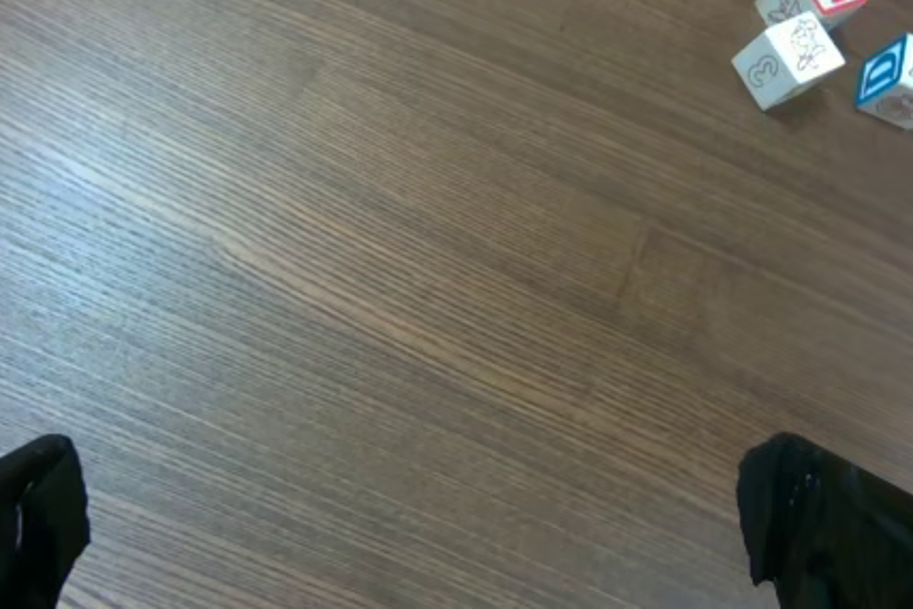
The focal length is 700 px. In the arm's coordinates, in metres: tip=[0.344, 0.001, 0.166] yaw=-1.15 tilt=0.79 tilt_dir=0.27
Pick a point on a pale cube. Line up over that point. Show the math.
Pale cube: pixel (792, 56)
Where the gripper would land: (349, 461)
Error right in the picture ~ 0.190 m
Error up in the picture ~ 0.176 m
Picture right, in the arm's axes = (cos(yaw), sin(yaw)) = (cos(-1.15), sin(-1.15)) = (0.408, -0.913)
Picture up, in the arm's axes = (-sin(yaw), cos(yaw)) = (0.913, 0.408)
Move = error right * picture right + error up * picture up = 0.190 * (0.408, -0.913) + 0.176 * (0.913, 0.408) = (0.238, -0.102) m
Goal = tip + move = (0.344, 0.001) + (0.238, -0.102) = (0.582, -0.101) m
Distance to move = sqrt(0.238**2 + (-0.102)**2) = 0.259 m
Already lined up (within 0.02 m)? 0.259 >= 0.02, so no
